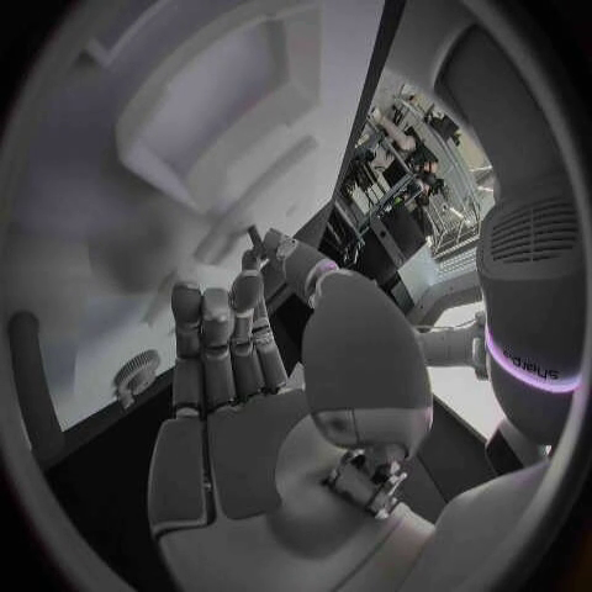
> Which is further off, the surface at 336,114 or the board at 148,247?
That would be the surface at 336,114.
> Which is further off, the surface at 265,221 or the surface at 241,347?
That would be the surface at 265,221.
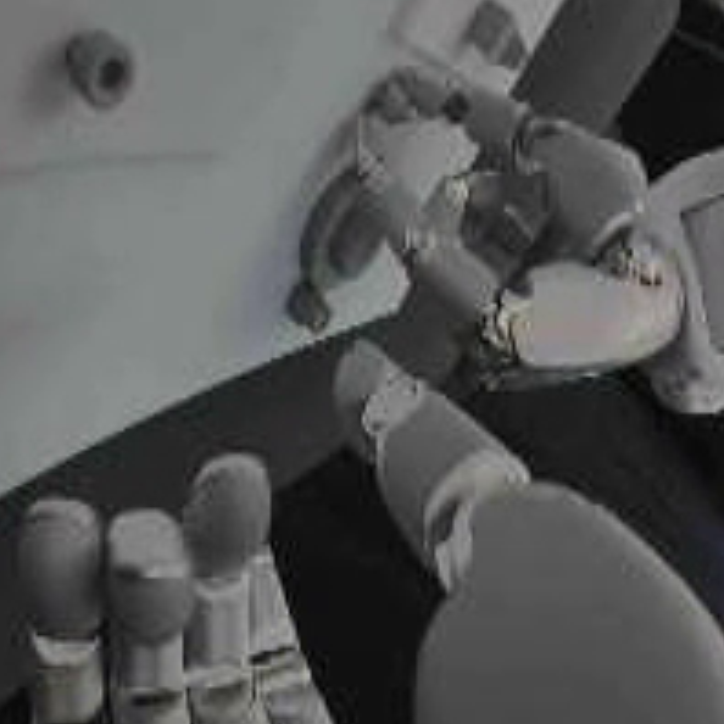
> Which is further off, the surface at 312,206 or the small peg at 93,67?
That would be the surface at 312,206.
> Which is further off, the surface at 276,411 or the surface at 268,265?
That would be the surface at 276,411.
